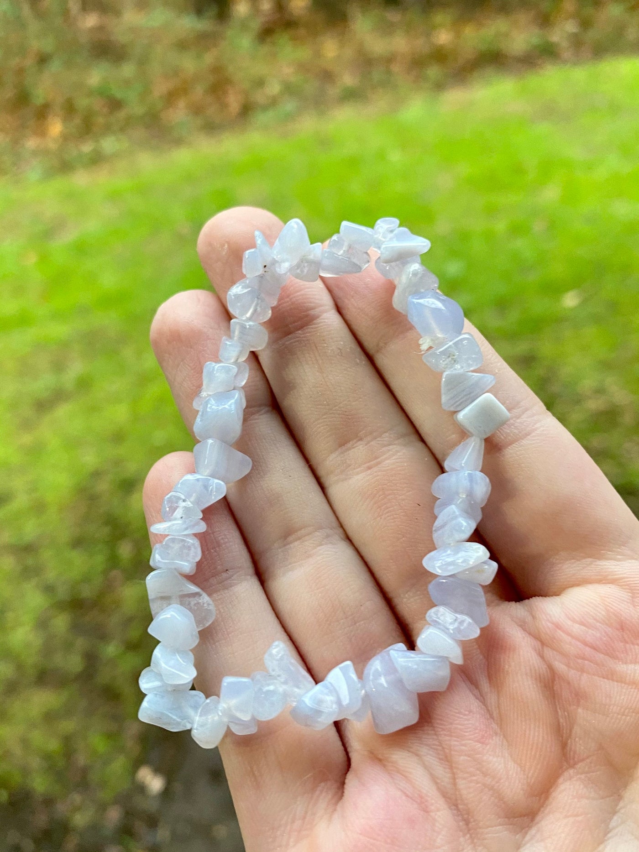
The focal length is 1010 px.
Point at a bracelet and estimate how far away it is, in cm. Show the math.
Pixel: (227, 465)
Endpoints: (274, 717), (390, 218)
Apparent size = sqrt((390 - 274)^2 + (717 - 218)^2) = 512 px
Actual size ≈ 7.8 cm
Distance from the camera = focal length * actual size / apparent size = 1010 * 7.8 / 512 = 15.4 cm
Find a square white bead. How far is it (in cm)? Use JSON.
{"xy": [482, 416], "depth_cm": 15.5}
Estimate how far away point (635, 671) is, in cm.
13.9
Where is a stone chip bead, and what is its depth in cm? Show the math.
Pixel: (180, 595)
Endpoints: (147, 577), (215, 616)
Apparent size = sqrt((215 - 147)^2 + (616 - 577)^2) = 78 px
Actual size ≈ 1.2 cm
Distance from the camera = focal length * actual size / apparent size = 1010 * 1.2 / 78 = 15.5 cm
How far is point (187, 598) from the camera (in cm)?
15.6
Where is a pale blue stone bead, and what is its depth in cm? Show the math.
Pixel: (390, 694)
Endpoints: (379, 653), (398, 730)
Apparent size = sqrt((398 - 379)^2 + (730 - 653)^2) = 79 px
Actual size ≈ 1.1 cm
Distance from the camera = focal length * actual size / apparent size = 1010 * 1.1 / 79 = 14.1 cm
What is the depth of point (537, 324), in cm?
20.3
